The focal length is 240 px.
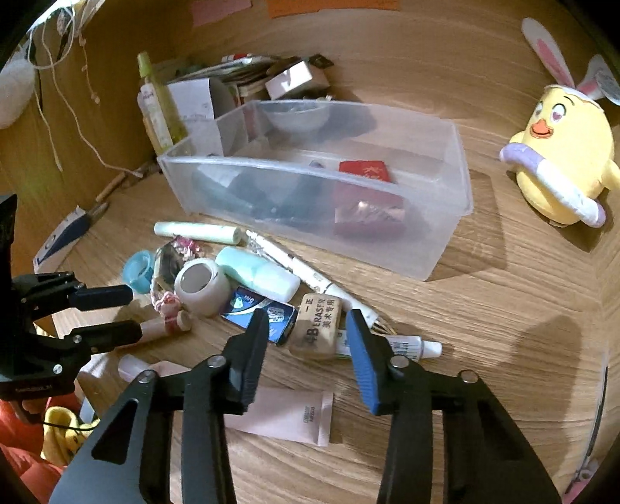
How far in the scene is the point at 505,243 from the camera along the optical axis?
0.171 m

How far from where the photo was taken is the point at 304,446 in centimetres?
10.3

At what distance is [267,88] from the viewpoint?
289 mm

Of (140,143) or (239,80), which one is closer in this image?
(239,80)

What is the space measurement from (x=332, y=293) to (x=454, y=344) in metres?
0.091

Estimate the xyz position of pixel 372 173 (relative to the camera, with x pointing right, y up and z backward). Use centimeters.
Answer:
(7.1, 8.9, -24.0)

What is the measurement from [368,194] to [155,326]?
0.168 metres

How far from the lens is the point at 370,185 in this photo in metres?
0.120

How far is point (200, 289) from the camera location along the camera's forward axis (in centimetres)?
15.6

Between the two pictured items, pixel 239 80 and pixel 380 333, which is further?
pixel 239 80

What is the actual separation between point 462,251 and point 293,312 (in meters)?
0.150

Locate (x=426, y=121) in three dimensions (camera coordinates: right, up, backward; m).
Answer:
(0.126, 0.141, -0.197)

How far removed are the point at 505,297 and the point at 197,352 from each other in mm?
238

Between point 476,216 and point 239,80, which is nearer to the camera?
point 476,216

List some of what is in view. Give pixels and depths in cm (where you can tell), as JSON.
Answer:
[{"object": "red packet", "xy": [364, 170], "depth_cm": 24.8}, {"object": "clear bin", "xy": [422, 242]}, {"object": "tan eraser", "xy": [317, 325], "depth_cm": 13.1}]

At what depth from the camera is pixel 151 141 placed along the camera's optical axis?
32.5 cm

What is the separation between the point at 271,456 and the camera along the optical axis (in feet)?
0.327

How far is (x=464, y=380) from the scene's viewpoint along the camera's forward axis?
0.204 ft
